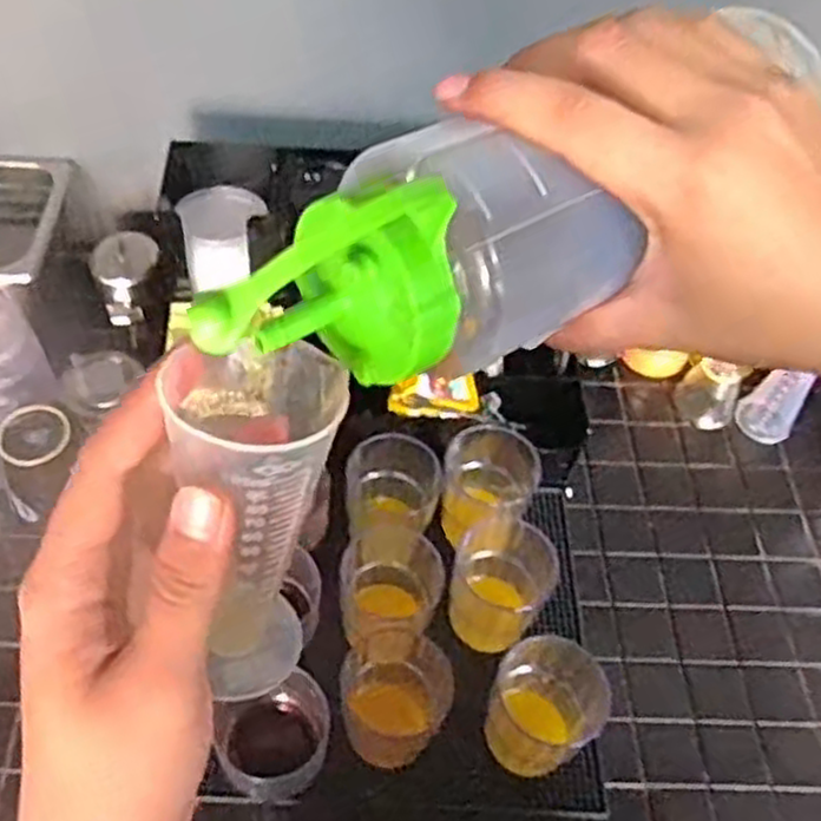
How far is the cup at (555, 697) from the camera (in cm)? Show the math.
Edge pixels: (544, 634), (544, 776)
True size ≈ 10.9 cm
Apparent size = 776 - 634 = 142 px
Focal length ≈ 870 px
Distance from the camera = focal length · true size / apparent size = 870 · 10.9 / 142 = 66.8 cm
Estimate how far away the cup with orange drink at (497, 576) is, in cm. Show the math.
Edge pixels: (498, 515), (498, 654)
True size ≈ 11.4 cm
Apparent size = 654 - 515 = 139 px
Distance from the camera = focal length · true size / apparent size = 870 · 11.4 / 139 = 71.4 cm
